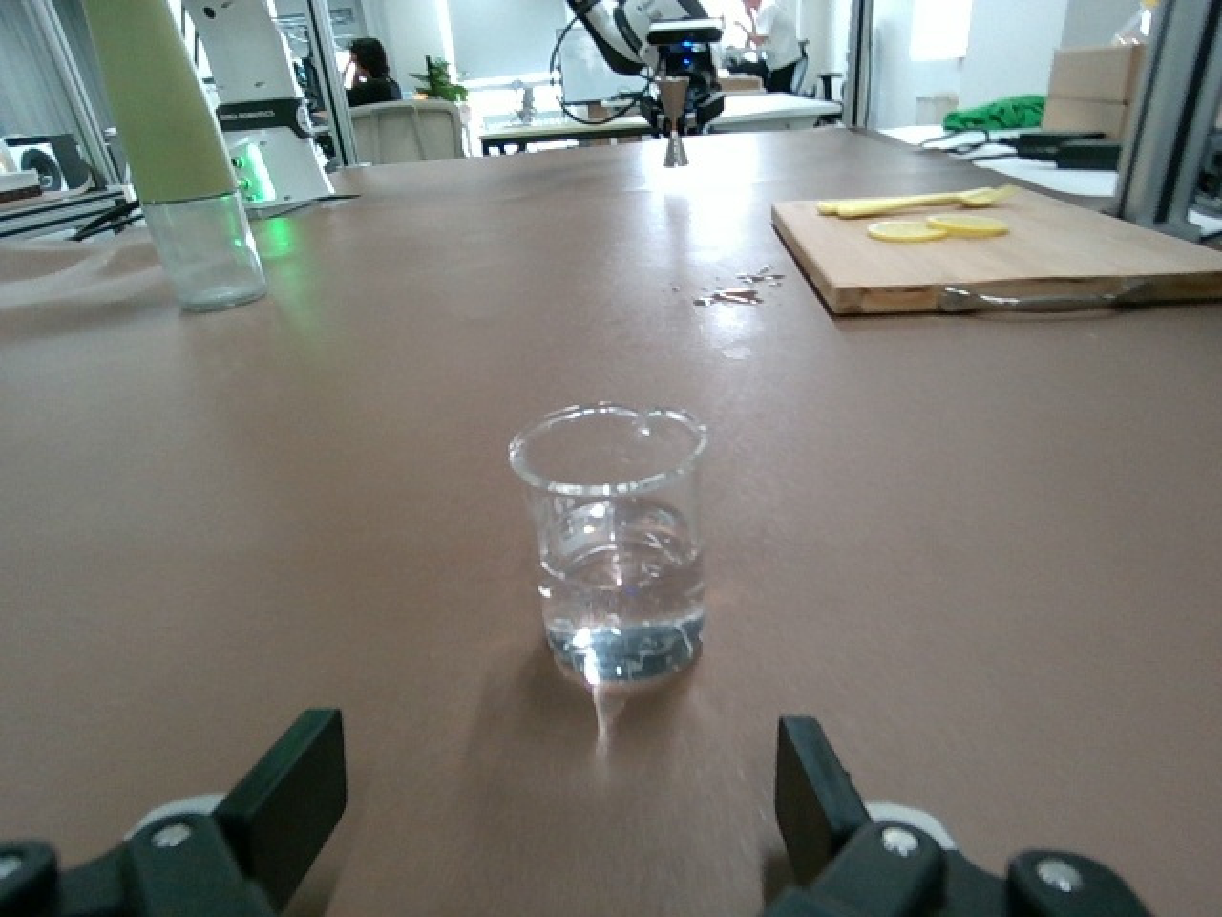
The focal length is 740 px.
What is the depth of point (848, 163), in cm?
109.4
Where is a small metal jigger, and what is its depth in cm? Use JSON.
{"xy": [673, 85], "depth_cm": 104.8}
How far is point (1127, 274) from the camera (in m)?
0.418
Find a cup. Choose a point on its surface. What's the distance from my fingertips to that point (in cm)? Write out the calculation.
Where the fingertips would meet: at (566, 730), depth ~ 16.4 cm
Cup: at (617, 616), depth ~ 20.1 cm
Forward = object depth - fingertip depth = 20.1 - 16.4 = 3.7 cm
Right of the fingertips ~ 1.1 cm
Down from the fingertips ~ -1.8 cm
Distance = sqrt(forward**2 + right**2 + down**2) = sqrt(3.7**2 + 1.1**2 + (-1.8)**2) = 4.3 cm
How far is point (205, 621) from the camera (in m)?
0.224
